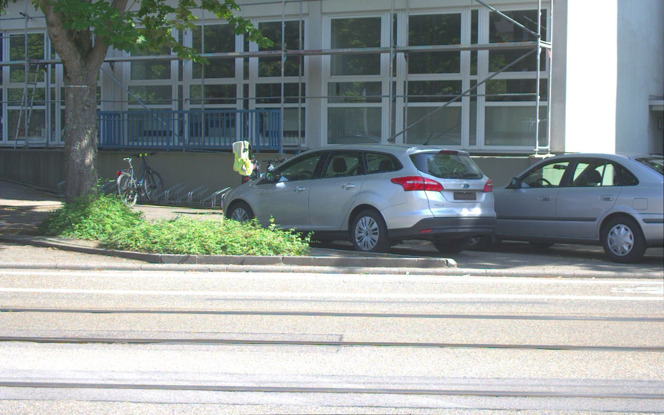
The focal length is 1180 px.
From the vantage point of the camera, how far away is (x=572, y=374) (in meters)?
7.62

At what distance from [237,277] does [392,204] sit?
248cm

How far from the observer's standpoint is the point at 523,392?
279 inches

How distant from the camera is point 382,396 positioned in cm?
700

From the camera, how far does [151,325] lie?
9.52 m

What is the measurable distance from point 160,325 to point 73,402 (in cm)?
289

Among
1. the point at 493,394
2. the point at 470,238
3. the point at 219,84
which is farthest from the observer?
the point at 219,84

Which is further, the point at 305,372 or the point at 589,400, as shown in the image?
the point at 305,372

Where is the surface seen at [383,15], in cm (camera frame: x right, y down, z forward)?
(114, -395, 2504)

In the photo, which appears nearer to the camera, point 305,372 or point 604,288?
point 305,372

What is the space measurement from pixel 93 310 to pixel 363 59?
1722 centimetres

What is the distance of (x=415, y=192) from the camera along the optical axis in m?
14.9

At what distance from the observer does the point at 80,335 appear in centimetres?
898

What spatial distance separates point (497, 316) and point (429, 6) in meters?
15.0

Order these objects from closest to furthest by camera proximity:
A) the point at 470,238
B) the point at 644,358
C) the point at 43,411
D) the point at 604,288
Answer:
the point at 43,411 < the point at 644,358 < the point at 604,288 < the point at 470,238

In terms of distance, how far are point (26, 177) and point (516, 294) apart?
1821 cm

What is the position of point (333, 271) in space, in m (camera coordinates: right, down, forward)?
(0.05, 0.80, 13.92)

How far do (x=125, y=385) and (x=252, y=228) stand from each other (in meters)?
8.09

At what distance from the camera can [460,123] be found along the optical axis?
79.8ft

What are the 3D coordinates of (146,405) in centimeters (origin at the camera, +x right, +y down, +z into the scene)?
(-102, 112, 663)

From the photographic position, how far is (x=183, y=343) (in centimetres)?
863

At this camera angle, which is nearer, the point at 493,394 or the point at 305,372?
the point at 493,394

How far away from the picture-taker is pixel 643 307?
11.1m
